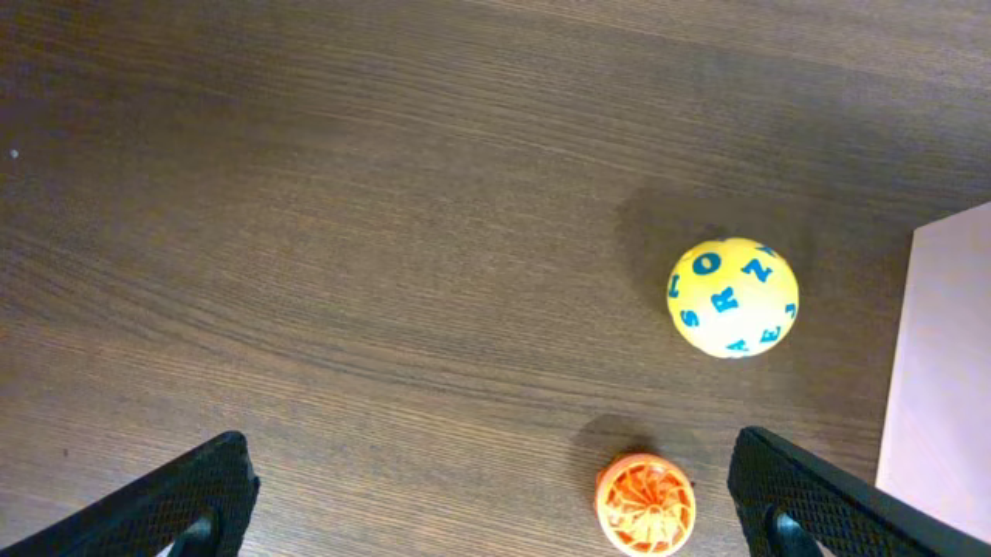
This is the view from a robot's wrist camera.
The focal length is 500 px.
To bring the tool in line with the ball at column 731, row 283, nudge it right.
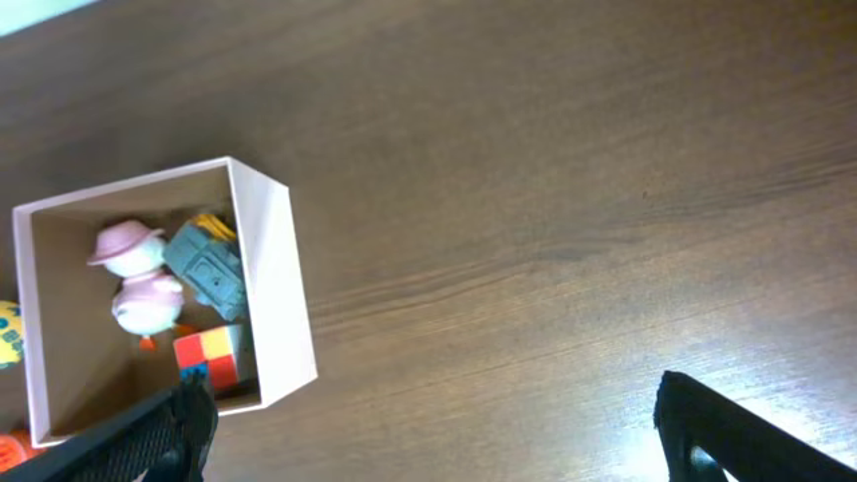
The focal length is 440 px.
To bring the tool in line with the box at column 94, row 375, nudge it left.
